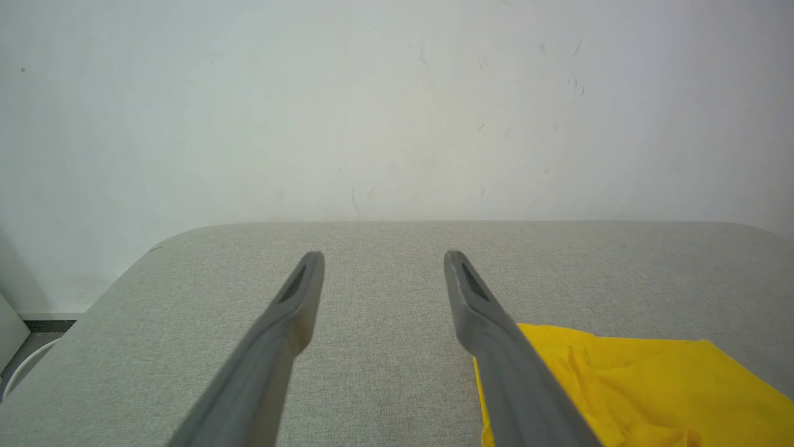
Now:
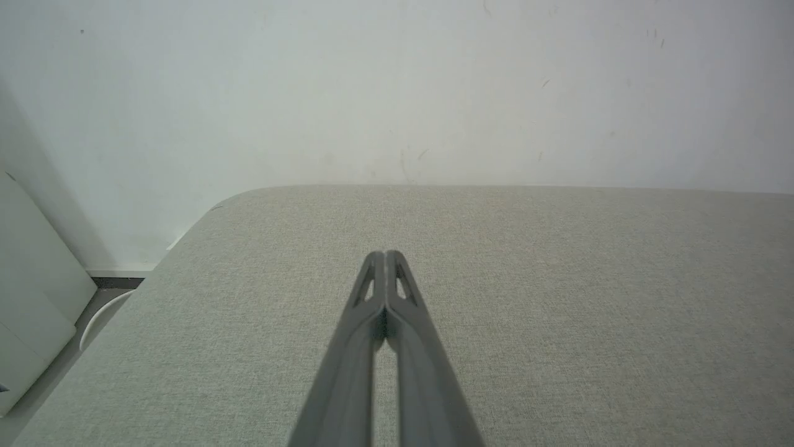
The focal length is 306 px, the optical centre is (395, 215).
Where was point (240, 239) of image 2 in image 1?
[174, 283]
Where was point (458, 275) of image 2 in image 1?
[388, 314]
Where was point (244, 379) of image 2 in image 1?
[158, 433]
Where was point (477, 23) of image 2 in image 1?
[417, 72]
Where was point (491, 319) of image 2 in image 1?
[413, 358]
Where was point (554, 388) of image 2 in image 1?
[465, 426]
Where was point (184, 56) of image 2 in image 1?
[131, 95]
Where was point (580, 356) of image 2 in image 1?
hidden
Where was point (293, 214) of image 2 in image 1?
[233, 255]
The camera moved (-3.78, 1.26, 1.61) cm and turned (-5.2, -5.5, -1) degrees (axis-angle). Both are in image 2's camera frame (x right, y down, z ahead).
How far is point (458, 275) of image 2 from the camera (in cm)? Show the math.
Match in image 1: (388, 314)
Lens distortion: small
Without the rotation = (388, 314) rotated by (5.2, 5.5, 1) degrees = (416, 284)
Disparity in x = 416 - 458 = -42 px
Pixels from centre = 416 - 395 = 21 px
Depth = (focal length * move right - pixels from centre * move ahead) / disparity = (306 * (-3.78) - 21 * 1.61) / (-42) = (-1156.68 - 33.81) / (-42) = -1190.49 / (-42) = 28.3 cm
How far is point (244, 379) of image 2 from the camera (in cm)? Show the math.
Match in image 1: (158, 433)
Lens distortion: too large to triangulate
Estimated depth ~ 20.5 cm
